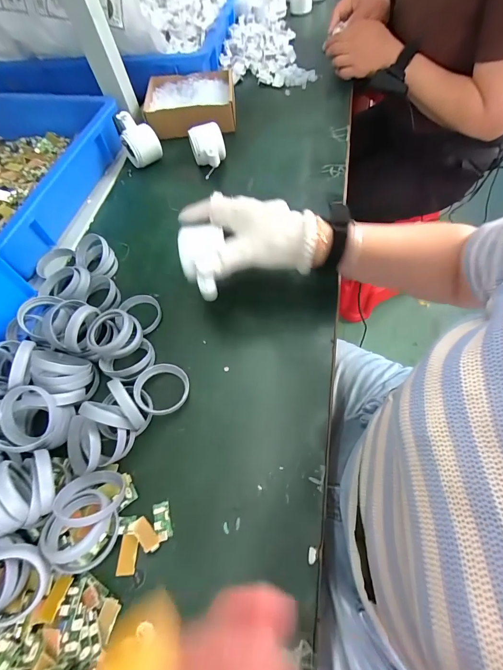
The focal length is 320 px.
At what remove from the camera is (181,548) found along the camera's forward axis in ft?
0.992

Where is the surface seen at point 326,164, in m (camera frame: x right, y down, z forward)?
(0.129, -0.292, 0.536)

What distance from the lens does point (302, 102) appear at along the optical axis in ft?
2.135

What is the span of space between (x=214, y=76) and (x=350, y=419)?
0.712 meters

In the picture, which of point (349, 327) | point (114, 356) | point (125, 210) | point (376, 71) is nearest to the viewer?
point (114, 356)

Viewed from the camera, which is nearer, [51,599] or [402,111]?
[51,599]

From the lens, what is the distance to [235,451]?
33.7 centimetres

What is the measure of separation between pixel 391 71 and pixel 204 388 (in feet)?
2.275

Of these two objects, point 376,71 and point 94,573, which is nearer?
point 94,573

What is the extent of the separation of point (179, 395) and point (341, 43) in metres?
0.743

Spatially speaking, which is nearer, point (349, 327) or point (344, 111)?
point (344, 111)

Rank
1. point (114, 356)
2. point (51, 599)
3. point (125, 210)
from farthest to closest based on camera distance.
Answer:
point (125, 210) → point (114, 356) → point (51, 599)

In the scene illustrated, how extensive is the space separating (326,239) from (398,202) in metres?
0.638

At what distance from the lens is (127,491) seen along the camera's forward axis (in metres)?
0.328

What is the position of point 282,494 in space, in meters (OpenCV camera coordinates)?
(0.030, 0.154, 0.311)

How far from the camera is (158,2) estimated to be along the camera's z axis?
0.676 m

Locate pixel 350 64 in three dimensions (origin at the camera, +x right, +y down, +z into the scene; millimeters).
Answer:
(201, -544, 622)

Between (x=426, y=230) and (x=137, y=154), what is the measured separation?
0.499m

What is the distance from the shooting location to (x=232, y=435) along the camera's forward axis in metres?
0.344

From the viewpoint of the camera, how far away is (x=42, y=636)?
274 mm

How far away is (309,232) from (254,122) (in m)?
0.460

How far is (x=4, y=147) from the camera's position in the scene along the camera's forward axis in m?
0.672

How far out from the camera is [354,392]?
1.621 feet
